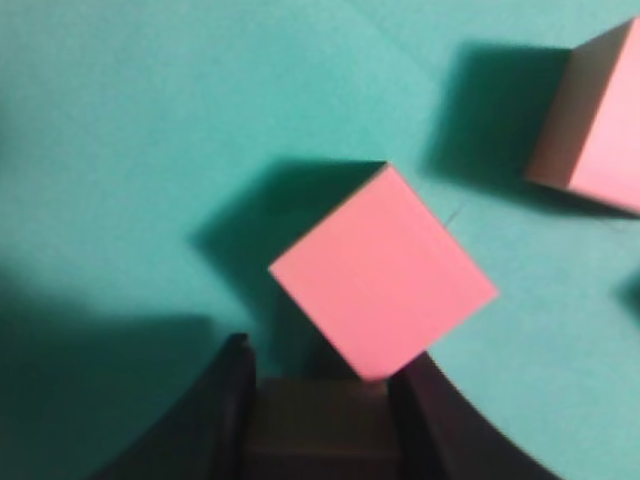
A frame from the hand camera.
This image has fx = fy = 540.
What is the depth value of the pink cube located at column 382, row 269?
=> 9.9 centimeters.
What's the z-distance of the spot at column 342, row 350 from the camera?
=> 10.3 centimeters.
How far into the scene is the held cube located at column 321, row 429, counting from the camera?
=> 9.8 centimeters.
